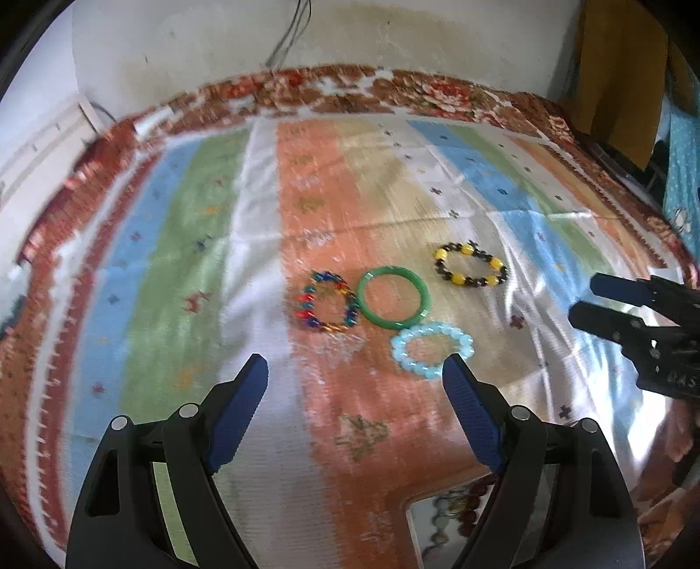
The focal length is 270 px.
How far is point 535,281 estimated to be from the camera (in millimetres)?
286

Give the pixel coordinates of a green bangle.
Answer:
[393,296]

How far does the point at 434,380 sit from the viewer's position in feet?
0.704

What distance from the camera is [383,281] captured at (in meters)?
0.275

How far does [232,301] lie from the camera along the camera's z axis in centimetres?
24.5

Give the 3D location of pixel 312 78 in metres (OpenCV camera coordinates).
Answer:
(-0.139, -0.688, 0.671)

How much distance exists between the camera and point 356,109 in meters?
0.603

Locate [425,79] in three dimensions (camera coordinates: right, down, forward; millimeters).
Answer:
(246, -727, 700)

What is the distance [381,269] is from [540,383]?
0.669ft

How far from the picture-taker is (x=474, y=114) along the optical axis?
682 millimetres

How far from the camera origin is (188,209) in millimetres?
330

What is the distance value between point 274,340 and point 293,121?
535 millimetres

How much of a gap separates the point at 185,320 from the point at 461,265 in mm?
304

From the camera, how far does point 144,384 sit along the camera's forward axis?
183 millimetres

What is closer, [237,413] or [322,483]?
[237,413]

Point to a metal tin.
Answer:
(455, 521)

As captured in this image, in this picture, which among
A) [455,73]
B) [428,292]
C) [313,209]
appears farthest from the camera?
[455,73]

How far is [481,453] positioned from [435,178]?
0.419 metres

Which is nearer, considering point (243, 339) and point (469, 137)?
point (243, 339)
